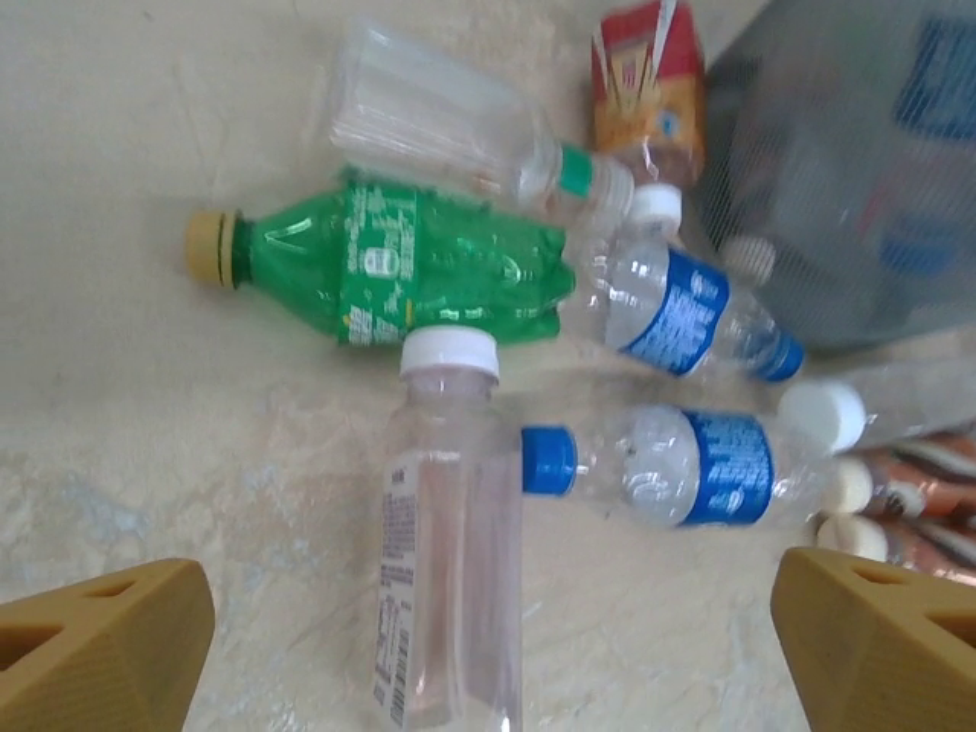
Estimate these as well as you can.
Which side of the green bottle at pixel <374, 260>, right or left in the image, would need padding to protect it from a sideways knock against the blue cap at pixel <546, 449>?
right
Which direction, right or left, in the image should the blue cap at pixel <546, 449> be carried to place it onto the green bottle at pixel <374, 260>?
left
